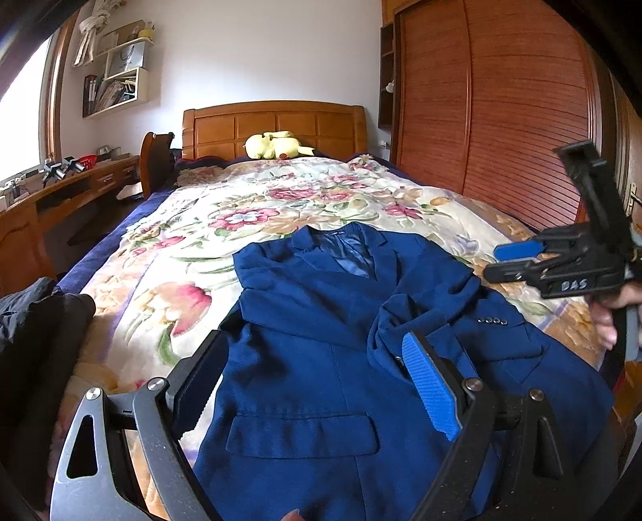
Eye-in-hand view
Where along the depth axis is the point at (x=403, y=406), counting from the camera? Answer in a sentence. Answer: From the lens, the point at (x=403, y=406) is about 199 mm away.
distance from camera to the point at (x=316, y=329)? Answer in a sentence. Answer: The point at (x=316, y=329) lies at roughly 284 mm from the camera.
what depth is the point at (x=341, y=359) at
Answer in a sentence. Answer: From the lens, the point at (x=341, y=359) is about 254 mm away.
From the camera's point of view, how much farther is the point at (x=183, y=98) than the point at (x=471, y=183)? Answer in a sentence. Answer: Along the viewing axis, the point at (x=183, y=98) lies beyond the point at (x=471, y=183) by 359 mm.
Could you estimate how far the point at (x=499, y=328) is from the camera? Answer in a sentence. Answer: From the lens, the point at (x=499, y=328) is about 275 mm away.
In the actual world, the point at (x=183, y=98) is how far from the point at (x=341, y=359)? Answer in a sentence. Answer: From the point at (x=183, y=98) to the point at (x=341, y=359) it is 1987 mm.
